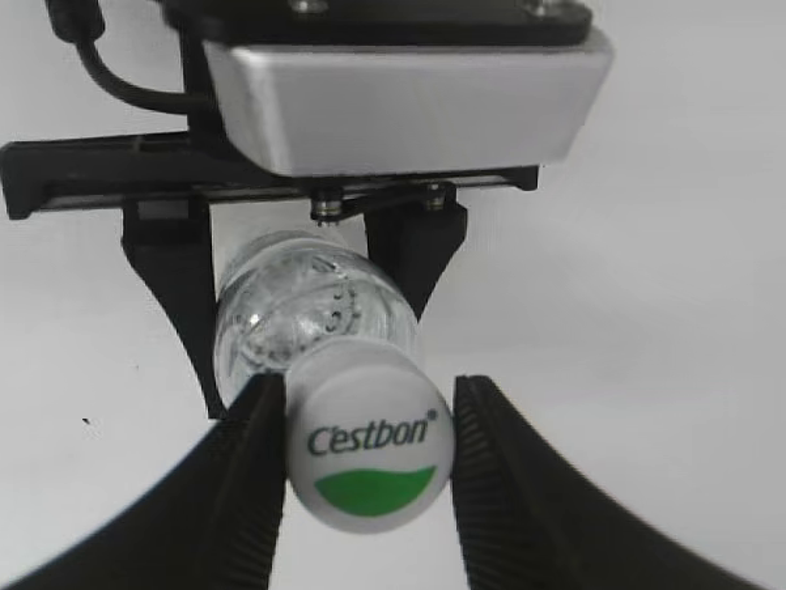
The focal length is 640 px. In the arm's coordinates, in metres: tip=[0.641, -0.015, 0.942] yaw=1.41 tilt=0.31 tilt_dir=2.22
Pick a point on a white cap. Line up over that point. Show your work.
White cap: pixel (369, 451)
Where the gripper would land: (372, 424)
Error right in the image: about -0.004 m
Error up in the image: about -0.001 m
Image right, in the arm's axes = (cos(yaw), sin(yaw)) = (cos(1.41), sin(1.41)) = (0.160, 0.987)
Image up, in the arm's axes = (-sin(yaw), cos(yaw)) = (-0.987, 0.160)
Move = error right * image right + error up * image up = -0.004 * (0.160, 0.987) + (-0.001) * (-0.987, 0.160) = (0.000, -0.004) m
New position = tip + move = (0.641, -0.015) + (0.000, -0.004) = (0.641, -0.019) m
Length of the move = sqrt(0.000^2 + (-0.004)^2) = 0.004 m
Lined up already (within 0.02 m)? 0.004 < 0.02, so yes
